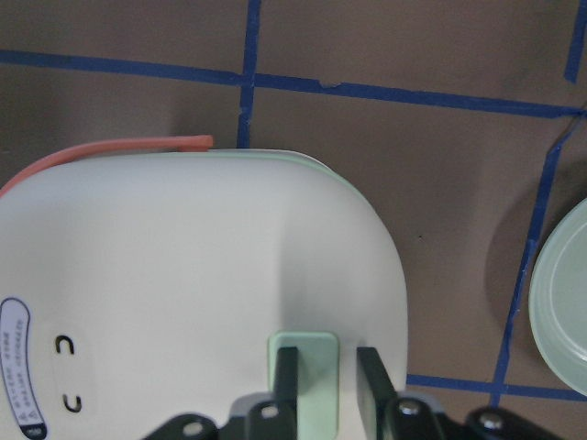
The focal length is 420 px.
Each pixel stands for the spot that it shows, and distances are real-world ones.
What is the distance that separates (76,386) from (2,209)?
0.078 meters

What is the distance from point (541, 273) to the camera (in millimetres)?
334

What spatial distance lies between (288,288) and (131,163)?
8.2 cm

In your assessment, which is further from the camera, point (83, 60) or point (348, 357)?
point (83, 60)

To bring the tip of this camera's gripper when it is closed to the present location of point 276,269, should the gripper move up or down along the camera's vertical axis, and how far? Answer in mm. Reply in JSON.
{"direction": "up", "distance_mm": 40}

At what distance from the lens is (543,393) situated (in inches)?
14.83

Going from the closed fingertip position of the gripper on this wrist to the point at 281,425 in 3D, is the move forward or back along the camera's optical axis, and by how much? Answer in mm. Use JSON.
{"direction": "back", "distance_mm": 52}

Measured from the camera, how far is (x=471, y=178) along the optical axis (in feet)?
1.111

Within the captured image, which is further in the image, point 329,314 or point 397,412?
point 329,314

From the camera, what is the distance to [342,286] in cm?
16.5

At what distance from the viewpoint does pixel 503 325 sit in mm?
364

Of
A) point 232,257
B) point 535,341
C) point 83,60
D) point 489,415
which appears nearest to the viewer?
point 489,415

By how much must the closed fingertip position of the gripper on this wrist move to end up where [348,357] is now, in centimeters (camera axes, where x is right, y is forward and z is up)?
(0.9, 0.7, 0.5)

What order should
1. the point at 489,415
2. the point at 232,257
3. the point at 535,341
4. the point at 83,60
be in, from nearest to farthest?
the point at 489,415, the point at 232,257, the point at 83,60, the point at 535,341

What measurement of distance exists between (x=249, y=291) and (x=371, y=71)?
224mm

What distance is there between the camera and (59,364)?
0.562 feet

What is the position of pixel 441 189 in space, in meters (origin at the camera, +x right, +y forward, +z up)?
(0.115, 0.341, 0.022)

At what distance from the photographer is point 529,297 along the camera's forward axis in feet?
1.095

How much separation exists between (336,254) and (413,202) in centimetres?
19.7

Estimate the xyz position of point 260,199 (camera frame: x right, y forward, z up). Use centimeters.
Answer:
(-1.5, 16.4, 0.7)

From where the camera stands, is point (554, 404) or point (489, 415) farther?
point (554, 404)

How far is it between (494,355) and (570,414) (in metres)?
0.095

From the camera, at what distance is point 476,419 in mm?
107

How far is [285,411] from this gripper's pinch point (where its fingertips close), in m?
0.049

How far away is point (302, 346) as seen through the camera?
16.0cm

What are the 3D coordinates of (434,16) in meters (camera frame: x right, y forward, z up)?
(0.100, 0.314, 0.149)

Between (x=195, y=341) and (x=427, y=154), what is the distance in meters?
0.241
